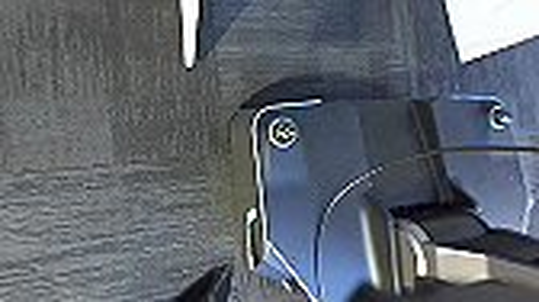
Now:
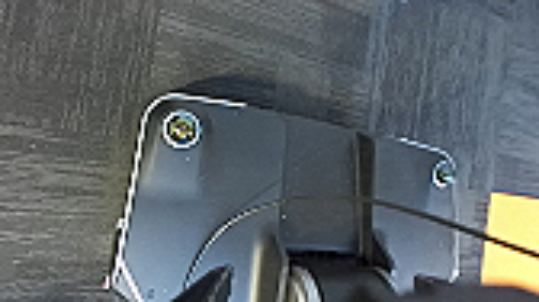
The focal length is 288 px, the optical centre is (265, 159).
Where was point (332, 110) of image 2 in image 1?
[376, 86]
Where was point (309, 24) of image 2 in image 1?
[337, 15]
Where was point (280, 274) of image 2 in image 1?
[388, 227]
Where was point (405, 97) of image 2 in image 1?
[439, 57]
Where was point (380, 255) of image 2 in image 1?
[461, 197]
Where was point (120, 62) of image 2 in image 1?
[196, 92]
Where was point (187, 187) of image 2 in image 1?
[298, 177]
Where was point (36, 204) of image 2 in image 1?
[164, 222]
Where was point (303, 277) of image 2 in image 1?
[407, 226]
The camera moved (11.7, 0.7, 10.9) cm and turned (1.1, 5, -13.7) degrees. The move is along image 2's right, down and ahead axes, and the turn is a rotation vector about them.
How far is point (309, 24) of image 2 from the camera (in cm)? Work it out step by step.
In image 1: (337, 15)
Lens distortion: small
Without the rotation = (337, 15) rotated by (-1.1, -5, 13.7) degrees = (341, 42)
Disparity in x = 341 - 309 = 32 px
Pixels from centre = 341 - 265 = 76 px
Depth = (focal length × move right - pixels from centre × move ahead) / disparity = (288 × 11.7 - 76 × 10.9) / 32 = (3369.6 - 828.4) / 32 = 2541.2 / 32 = 79.4 cm
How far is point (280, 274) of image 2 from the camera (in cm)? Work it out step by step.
In image 1: (388, 227)
Lens distortion: small
Without the rotation = (388, 227) rotated by (-1.1, -5, 13.7) degrees = (341, 254)
Disparity in x = 341 - 280 = 61 px
Pixels from centre = 341 - 265 = 76 px
Depth = (focal length × move right - pixels from centre × move ahead) / disparity = (288 × 11.7 - 76 × 10.9) / 61 = (3369.6 - 828.4) / 61 = 2541.2 / 61 = 41.7 cm
